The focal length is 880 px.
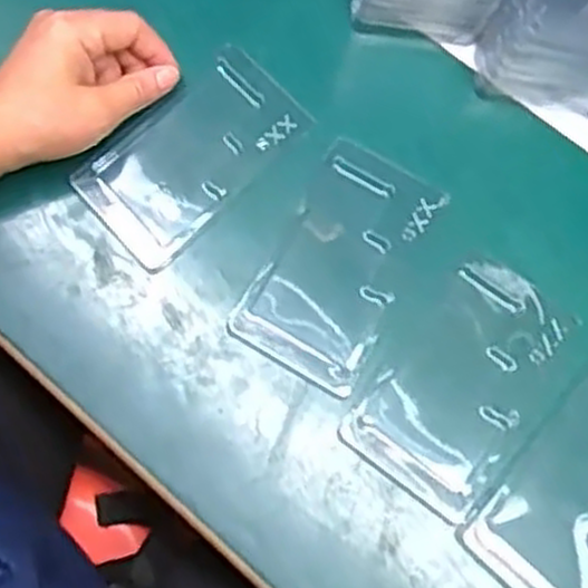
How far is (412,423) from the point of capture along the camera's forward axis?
0.482 meters

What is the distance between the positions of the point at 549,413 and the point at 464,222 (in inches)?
4.21

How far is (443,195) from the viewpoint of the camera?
500 millimetres

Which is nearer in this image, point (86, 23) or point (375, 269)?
point (86, 23)

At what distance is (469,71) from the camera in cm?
52.5

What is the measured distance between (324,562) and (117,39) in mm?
288

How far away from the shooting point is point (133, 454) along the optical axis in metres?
0.467

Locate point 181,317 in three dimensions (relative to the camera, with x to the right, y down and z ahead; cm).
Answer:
(-6.2, 1.2, 48.1)

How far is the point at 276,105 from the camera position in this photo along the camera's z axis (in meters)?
0.496

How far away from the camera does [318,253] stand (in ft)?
1.618

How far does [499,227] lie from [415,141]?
6.6 cm

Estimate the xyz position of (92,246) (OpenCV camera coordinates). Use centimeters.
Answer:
(-11.3, -2.7, 48.2)

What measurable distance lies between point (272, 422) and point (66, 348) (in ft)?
0.383

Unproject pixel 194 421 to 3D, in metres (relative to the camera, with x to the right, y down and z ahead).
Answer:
(-0.054, 0.065, 0.473)

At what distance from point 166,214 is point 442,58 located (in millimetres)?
190

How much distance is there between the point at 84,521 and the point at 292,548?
0.979 feet

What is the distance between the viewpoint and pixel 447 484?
1.573 ft

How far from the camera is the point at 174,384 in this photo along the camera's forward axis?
47.6 centimetres

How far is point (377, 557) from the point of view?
470 millimetres

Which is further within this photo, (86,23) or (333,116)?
(333,116)
